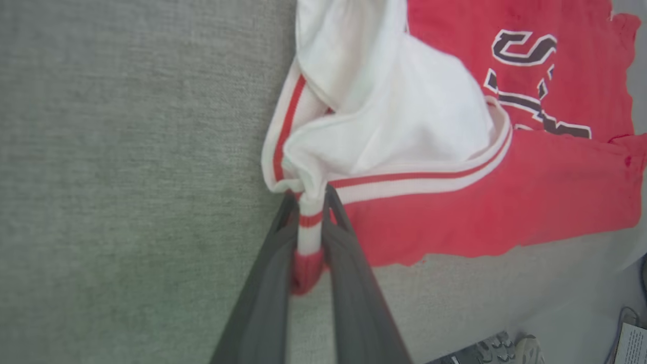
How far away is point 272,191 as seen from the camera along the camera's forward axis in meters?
0.112

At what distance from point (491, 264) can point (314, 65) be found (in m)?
0.192

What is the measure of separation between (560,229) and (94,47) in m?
0.333

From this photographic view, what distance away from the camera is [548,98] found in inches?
7.35

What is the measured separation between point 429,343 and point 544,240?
0.135m

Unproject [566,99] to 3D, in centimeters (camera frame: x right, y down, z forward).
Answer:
(20.0, -6.8, 19.7)

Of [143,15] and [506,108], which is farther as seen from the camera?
[506,108]

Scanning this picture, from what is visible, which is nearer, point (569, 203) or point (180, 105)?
point (180, 105)

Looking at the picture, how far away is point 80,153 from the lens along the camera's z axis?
88mm

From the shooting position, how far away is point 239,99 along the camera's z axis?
107 mm

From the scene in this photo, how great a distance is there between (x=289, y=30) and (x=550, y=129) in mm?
207

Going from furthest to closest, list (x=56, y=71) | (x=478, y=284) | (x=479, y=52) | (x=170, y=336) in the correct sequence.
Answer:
(x=478, y=284), (x=479, y=52), (x=170, y=336), (x=56, y=71)

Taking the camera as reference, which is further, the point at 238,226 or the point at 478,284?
the point at 478,284

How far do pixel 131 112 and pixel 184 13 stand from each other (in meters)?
0.046

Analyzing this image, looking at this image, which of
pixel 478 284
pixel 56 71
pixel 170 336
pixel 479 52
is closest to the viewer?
pixel 56 71

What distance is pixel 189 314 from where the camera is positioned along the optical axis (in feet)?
0.356

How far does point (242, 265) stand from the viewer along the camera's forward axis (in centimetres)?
11.5

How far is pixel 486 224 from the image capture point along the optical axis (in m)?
0.174

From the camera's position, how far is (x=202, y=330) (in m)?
0.111

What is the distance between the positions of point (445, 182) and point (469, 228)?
1.94 inches

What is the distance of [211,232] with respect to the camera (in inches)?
4.24

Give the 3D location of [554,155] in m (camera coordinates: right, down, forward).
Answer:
(0.175, -0.020, 0.185)

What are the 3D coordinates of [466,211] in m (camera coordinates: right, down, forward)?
(0.092, 0.019, 0.161)
